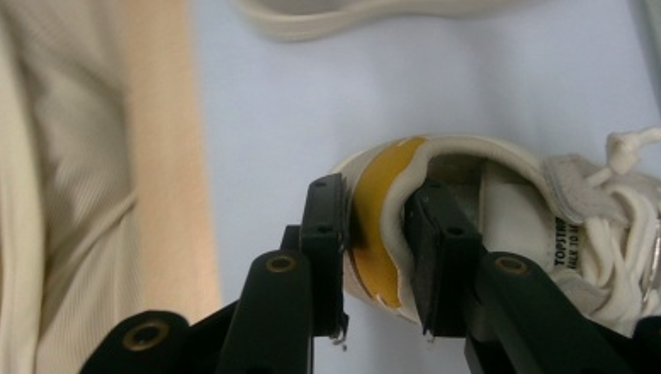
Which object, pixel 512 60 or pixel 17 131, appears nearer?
pixel 512 60

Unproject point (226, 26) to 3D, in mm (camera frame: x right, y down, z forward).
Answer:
(-49, -76, 175)

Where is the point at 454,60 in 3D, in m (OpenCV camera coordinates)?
(0.059, -0.060, 0.174)

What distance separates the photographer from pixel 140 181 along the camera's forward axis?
190 mm

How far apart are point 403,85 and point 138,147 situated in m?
0.137

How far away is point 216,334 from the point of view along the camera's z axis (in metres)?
0.066

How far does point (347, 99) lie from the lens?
17.2 centimetres

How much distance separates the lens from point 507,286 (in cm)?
6.5

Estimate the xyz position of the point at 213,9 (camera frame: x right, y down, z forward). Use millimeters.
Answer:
(-56, -84, 176)

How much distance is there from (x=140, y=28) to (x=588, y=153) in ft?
0.768

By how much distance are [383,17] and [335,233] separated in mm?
136

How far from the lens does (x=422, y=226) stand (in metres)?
0.084

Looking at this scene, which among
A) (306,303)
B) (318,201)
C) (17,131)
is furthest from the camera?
(17,131)

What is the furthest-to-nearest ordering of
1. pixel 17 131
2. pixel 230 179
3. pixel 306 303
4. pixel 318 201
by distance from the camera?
pixel 17 131, pixel 230 179, pixel 318 201, pixel 306 303

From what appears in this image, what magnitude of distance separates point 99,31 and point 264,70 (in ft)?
0.473

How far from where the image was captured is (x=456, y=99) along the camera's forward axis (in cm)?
17.2

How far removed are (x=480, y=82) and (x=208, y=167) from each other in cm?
13.3

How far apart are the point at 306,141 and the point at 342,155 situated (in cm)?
1.7

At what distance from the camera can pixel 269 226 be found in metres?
0.166

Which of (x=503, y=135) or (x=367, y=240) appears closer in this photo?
(x=367, y=240)

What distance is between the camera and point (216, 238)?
6.50 inches

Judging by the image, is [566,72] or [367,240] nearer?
[367,240]

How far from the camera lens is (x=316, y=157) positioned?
16.9cm
